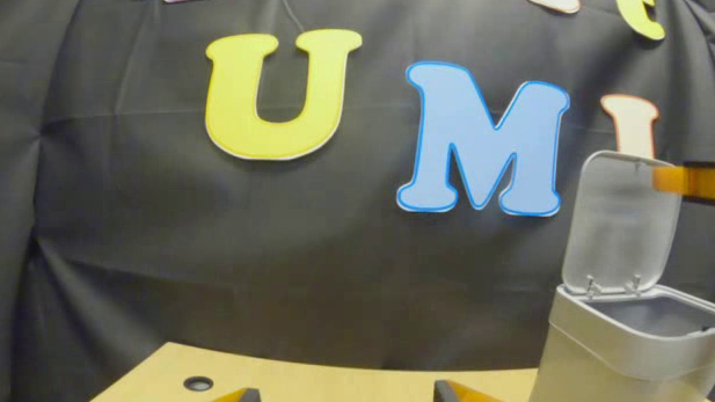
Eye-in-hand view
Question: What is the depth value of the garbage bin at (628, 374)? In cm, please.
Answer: It's roughly 26.5 cm from the lens.

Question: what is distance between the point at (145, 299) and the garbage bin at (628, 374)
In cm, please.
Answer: Looks like 93.7 cm.

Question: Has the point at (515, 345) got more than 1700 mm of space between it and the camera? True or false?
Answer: false

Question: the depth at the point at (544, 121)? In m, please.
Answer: Looks like 0.790 m.

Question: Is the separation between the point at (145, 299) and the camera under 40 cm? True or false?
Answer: false

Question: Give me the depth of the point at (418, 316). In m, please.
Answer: Roughly 0.769 m.

